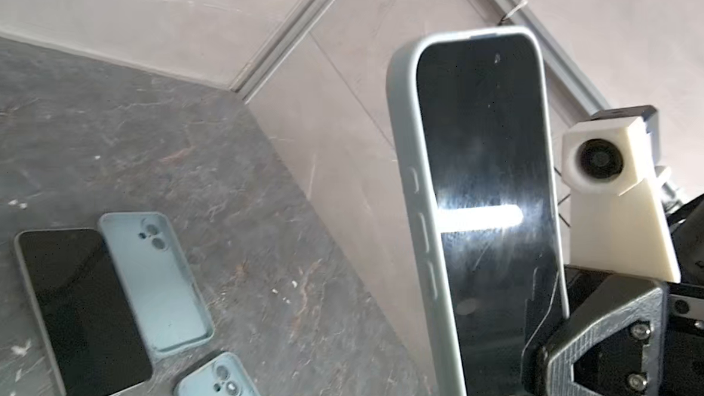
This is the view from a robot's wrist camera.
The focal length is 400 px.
Next: overall length of the dark phone at 64,258. Measure in m. Roughly is fine. Format: JSON
Answer: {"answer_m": 0.15}
Need depth of the pale grey-blue silicone phone case at 148,258 from the camera. Measure in m. Roughly is fine. Format: JSON
Answer: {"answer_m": 0.42}
